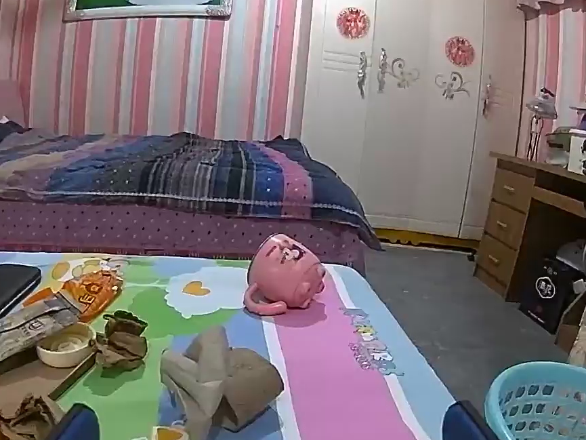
Operator: Asked to hand over the right-hand one of the two as seen in the picture, which would you give, the black phone or the pink mug?
Robot: The pink mug
Operator: If the black phone tows the pink mug behind it, which way is the pair heading in the image, left or right?
Robot: Left
